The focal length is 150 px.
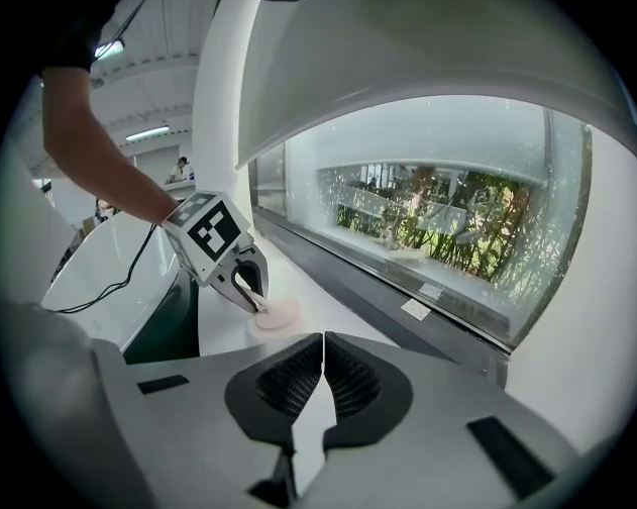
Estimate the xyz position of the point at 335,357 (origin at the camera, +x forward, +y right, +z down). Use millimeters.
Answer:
(85, 11, 64)

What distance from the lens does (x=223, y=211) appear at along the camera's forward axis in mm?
152

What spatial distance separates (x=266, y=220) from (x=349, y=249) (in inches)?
19.75

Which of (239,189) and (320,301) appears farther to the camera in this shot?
(239,189)

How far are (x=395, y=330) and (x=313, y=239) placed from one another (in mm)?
364

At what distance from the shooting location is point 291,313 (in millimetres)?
233

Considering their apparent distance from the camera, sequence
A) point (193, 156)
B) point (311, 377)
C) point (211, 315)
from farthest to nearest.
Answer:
point (193, 156), point (211, 315), point (311, 377)

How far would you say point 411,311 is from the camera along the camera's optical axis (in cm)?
22.4

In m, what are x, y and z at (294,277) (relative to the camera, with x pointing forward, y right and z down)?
(0.401, -0.065, 0.061)

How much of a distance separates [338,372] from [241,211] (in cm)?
68.5

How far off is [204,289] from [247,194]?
0.43m

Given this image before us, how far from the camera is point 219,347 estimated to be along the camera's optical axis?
206mm

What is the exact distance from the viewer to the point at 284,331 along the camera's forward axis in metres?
0.21

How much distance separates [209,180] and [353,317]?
683 millimetres

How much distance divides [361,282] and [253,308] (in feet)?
0.70

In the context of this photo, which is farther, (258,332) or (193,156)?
(193,156)

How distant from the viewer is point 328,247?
45.0 centimetres

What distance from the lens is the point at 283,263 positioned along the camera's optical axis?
1.525 feet

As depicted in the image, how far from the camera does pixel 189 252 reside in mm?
131

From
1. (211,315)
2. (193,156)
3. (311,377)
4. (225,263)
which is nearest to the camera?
(311,377)

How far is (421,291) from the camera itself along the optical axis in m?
0.27

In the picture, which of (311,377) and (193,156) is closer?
(311,377)

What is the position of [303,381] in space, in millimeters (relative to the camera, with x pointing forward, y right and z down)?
(80, -10, 80)
